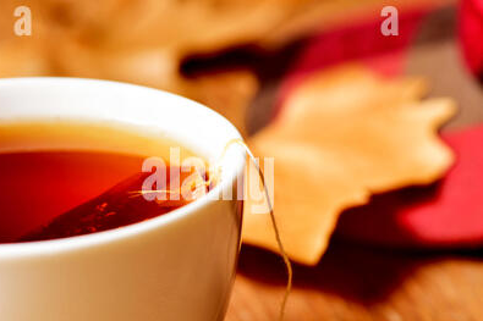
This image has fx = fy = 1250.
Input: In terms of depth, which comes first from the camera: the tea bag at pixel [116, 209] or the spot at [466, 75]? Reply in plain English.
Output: From the camera's viewpoint, the closer of the tea bag at pixel [116, 209] and the spot at [466, 75] is the tea bag at pixel [116, 209].
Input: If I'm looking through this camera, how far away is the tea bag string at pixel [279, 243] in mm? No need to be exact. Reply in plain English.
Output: The range from the camera to the tea bag string at pixel [279, 243] is 305 millimeters.
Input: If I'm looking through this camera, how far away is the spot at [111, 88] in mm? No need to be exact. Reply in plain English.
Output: The distance from the camera to the spot at [111, 88] is 338 millimeters.
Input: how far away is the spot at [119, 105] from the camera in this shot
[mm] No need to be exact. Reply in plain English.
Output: The spot at [119, 105] sits 340 millimeters from the camera.
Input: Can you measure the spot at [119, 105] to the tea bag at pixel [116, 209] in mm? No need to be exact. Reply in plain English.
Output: The spot at [119, 105] and the tea bag at pixel [116, 209] sit about 50 millimeters from each other.
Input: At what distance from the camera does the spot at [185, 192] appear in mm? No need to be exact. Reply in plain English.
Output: The estimated depth of the spot at [185, 192] from the camera is 311 millimeters.
